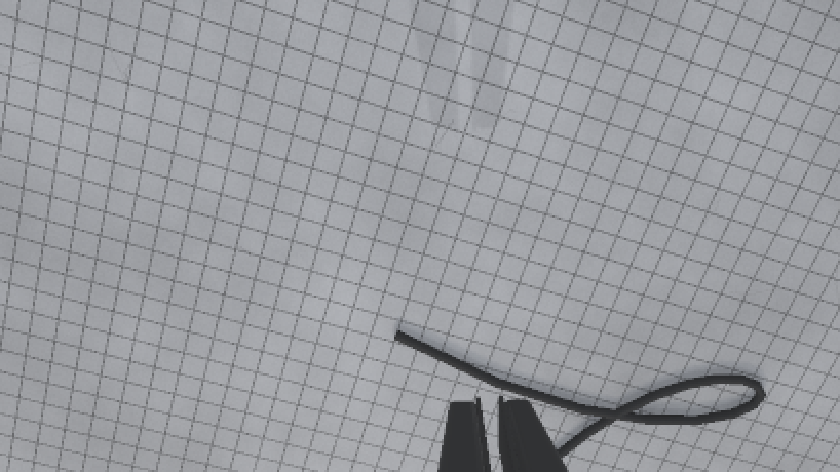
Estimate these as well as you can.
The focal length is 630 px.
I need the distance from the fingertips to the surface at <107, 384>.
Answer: 14.7 cm
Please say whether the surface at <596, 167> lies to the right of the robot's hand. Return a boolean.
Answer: true
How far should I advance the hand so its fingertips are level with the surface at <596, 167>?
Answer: 6.6 cm
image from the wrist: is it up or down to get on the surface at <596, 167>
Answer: up
